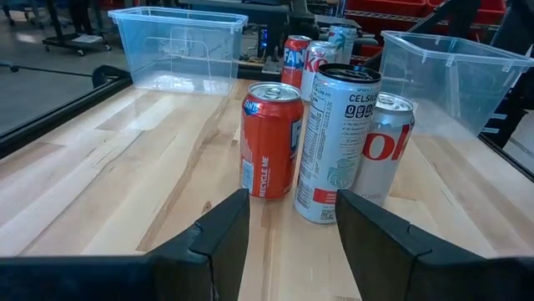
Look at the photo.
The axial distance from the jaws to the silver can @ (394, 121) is 6.2 in.
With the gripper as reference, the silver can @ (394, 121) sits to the right.
